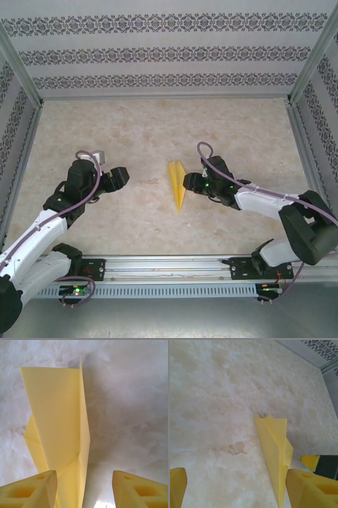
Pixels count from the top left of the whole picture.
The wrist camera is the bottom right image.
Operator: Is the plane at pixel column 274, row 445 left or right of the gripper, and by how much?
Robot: right 8.0cm
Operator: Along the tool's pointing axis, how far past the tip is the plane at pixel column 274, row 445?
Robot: ~17.3cm
